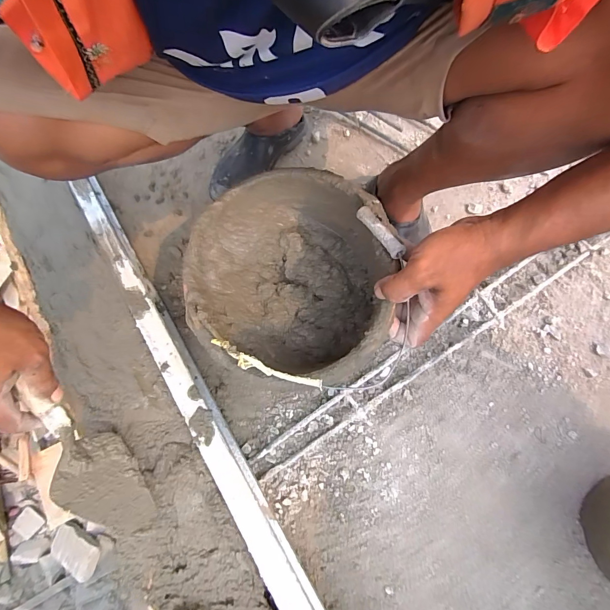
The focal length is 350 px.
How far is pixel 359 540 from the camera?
51.7 centimetres

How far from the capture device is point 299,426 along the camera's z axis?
538 millimetres

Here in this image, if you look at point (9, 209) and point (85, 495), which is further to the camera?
point (9, 209)

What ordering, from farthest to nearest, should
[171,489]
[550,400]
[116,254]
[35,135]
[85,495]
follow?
[550,400], [116,254], [171,489], [85,495], [35,135]

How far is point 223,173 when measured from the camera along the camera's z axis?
2.114 ft

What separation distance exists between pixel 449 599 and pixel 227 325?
0.474m

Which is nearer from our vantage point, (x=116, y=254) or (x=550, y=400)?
(x=116, y=254)

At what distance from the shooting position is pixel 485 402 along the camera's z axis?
1.904ft

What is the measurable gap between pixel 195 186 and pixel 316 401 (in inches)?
18.73

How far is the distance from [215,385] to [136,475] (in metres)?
0.164

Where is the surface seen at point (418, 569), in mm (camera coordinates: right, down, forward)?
(154, 361, 515)

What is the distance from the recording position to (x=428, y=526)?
528mm

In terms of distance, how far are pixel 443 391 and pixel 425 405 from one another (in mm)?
39

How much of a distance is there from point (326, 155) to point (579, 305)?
1.816ft

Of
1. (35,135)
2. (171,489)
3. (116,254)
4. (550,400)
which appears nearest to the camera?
(35,135)

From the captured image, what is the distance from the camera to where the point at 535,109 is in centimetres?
27.1

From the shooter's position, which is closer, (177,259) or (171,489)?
(171,489)

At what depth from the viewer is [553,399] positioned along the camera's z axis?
587 mm

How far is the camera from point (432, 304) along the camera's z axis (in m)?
0.336

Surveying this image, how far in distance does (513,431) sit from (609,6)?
21.53 inches

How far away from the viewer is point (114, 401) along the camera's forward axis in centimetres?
49.4

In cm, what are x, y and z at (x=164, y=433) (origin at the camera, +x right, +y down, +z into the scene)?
(-19.3, 17.2, 48.6)

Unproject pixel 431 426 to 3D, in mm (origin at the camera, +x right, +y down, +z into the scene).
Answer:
(195, 185, 564)
